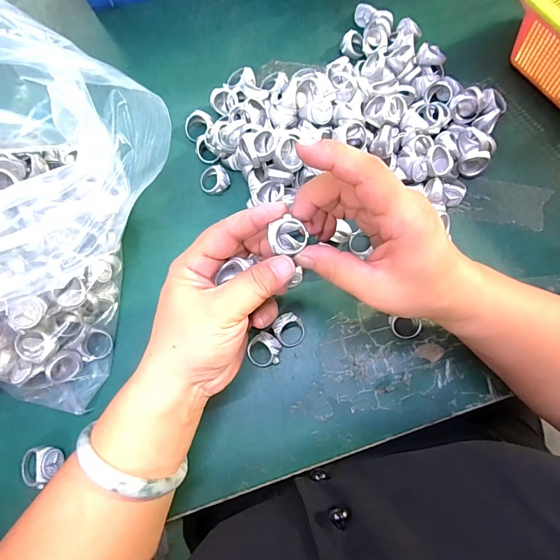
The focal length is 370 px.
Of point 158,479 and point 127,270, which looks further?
point 127,270

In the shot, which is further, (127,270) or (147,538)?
(127,270)

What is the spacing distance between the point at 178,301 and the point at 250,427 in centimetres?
12.2

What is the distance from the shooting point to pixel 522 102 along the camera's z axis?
0.36 metres

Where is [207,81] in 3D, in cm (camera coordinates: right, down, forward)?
(-7.4, -20.2, 37.7)

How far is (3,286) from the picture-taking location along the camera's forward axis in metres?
0.25

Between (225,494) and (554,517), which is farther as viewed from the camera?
(225,494)

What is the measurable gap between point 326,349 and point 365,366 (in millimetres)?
33

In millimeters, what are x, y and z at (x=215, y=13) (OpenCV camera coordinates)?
(-71, -293, 407)

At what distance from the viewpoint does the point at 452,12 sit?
39.6 centimetres

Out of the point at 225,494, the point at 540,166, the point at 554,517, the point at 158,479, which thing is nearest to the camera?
the point at 554,517

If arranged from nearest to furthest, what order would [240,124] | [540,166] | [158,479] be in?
[158,479]
[240,124]
[540,166]

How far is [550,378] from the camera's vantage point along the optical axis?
0.769 feet

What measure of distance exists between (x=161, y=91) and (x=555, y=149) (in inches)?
15.18

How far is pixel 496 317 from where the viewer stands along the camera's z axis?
0.731 feet

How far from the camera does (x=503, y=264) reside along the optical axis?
0.31 metres

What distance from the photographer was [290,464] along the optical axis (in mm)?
268

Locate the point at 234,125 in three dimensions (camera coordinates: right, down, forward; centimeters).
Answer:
(-3.8, -12.9, 30.8)

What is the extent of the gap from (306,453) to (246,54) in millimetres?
386

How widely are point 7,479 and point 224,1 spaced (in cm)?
49.5

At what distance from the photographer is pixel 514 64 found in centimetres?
36.4

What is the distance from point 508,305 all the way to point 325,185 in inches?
5.22

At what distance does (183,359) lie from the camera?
0.682 feet
